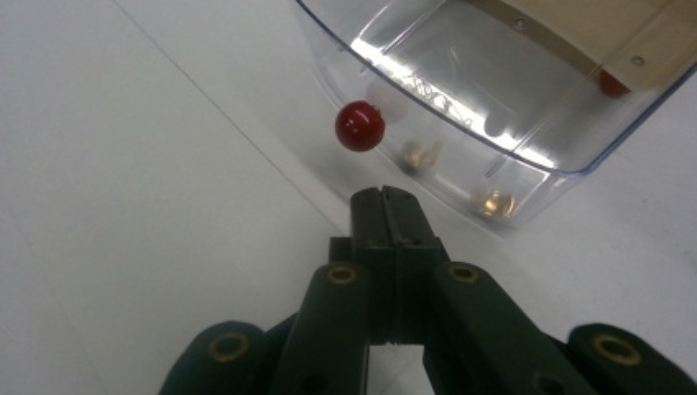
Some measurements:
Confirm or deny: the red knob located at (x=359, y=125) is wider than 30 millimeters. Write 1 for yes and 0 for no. 0
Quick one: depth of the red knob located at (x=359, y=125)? The camera is 118 millimeters from the red knob located at (x=359, y=125).
